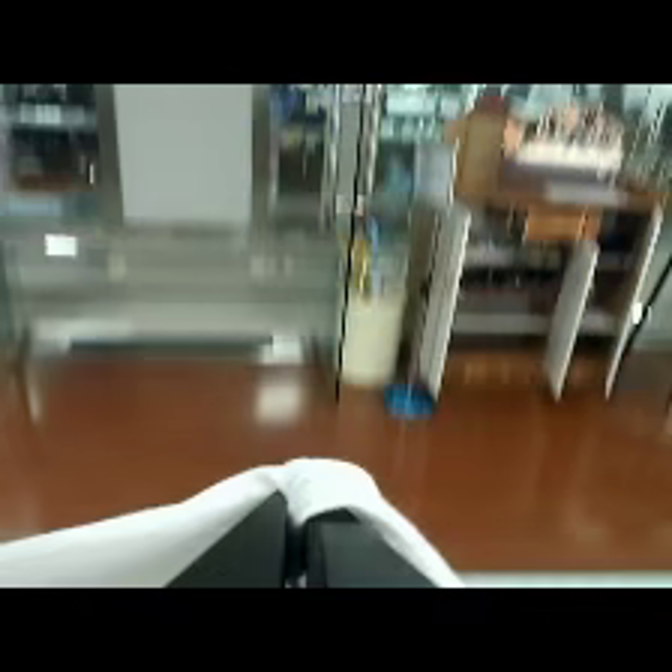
Input: Depth reading at the point at (253,559)? A rough figure will do. Write numbers in words.
Output: fourteen centimetres
Input: How far away from the viewer does the point at (364,556) sit? A rough figure will do. Write numbers in words.
Output: fifteen centimetres
Input: Distance of the point at (388,556) from the lens? A rough figure will do. Write numbers in words.
Output: fifteen centimetres
Input: Is the point at (253,553) more distant from the camera than 20 centimetres?
Output: no
